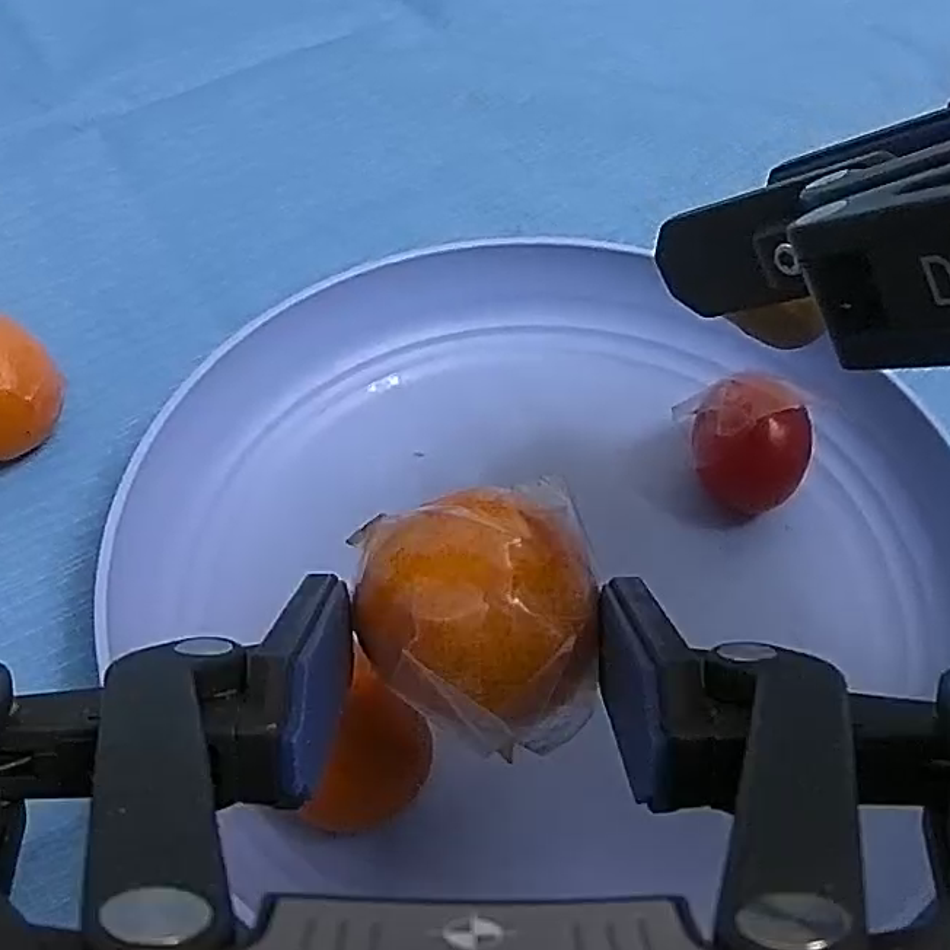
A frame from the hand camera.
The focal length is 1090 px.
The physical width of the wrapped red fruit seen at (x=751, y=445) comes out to 31 millimetres.
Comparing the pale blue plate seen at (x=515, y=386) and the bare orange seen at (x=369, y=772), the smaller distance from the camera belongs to the bare orange.
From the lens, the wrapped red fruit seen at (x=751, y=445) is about 248 millimetres away.
